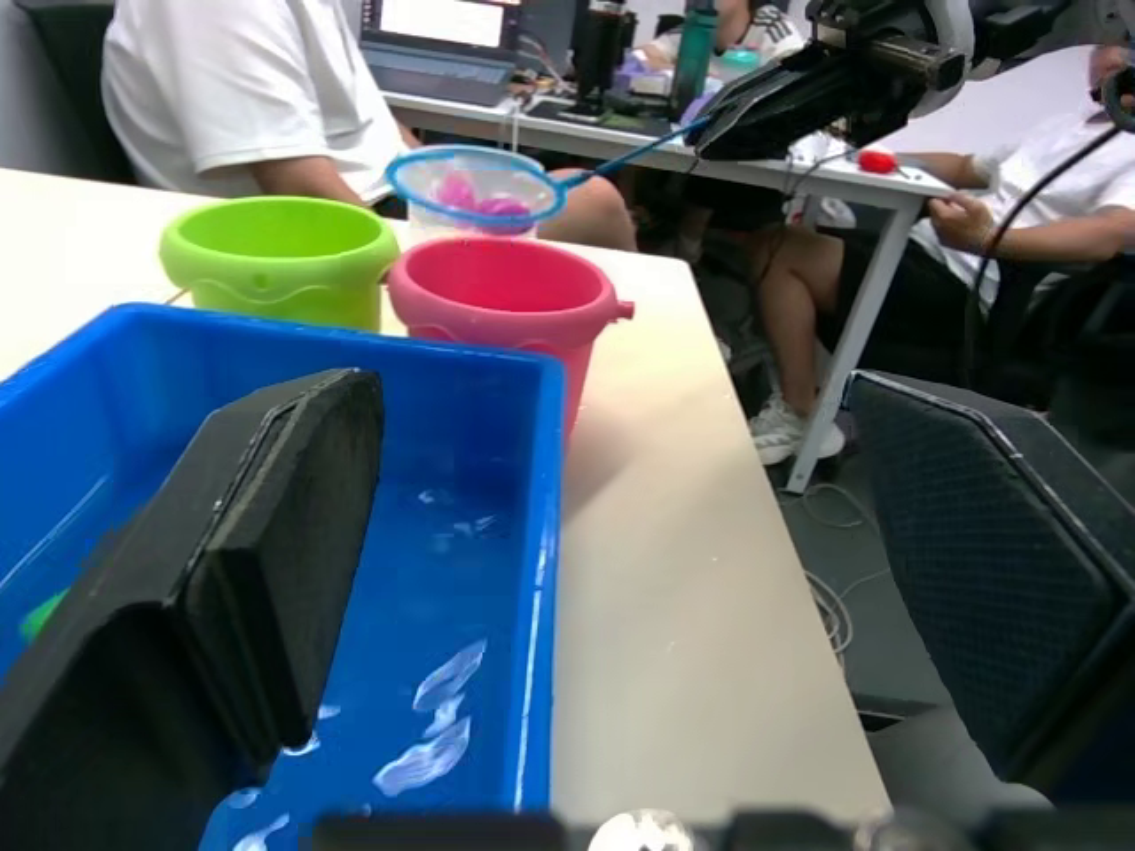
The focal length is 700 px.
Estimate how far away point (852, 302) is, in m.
1.41
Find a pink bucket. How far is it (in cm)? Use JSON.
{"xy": [509, 293], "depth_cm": 38.9}
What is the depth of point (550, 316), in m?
0.31
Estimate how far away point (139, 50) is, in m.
0.77
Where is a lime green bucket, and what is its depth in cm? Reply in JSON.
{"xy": [293, 270], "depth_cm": 31.7}
